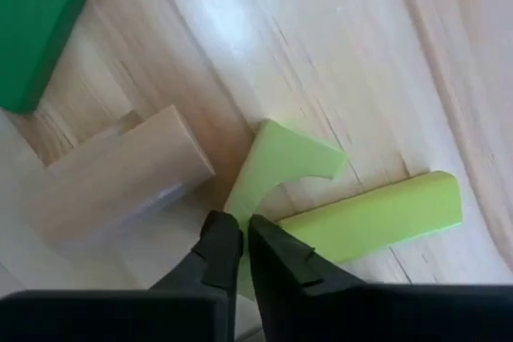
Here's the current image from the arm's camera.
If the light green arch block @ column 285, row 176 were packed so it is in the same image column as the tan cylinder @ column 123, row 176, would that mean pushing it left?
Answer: yes
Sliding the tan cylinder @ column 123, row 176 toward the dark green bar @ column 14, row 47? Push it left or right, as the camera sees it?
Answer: left
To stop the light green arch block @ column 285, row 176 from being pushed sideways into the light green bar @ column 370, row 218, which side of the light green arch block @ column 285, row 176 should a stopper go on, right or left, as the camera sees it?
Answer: right
